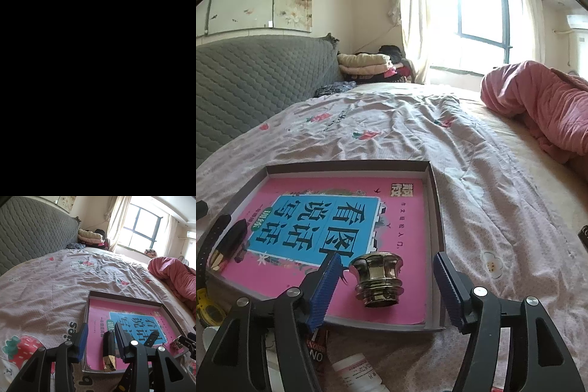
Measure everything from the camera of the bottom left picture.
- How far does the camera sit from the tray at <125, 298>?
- The depth is 11.8in.
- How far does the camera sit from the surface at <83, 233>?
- The depth is 59.0in.
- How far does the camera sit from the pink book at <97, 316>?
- The depth is 9.1in.
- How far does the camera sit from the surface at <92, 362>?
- The depth is 5.0in.
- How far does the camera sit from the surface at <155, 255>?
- The depth is 95.0in.
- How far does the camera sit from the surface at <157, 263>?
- The depth is 32.8in.
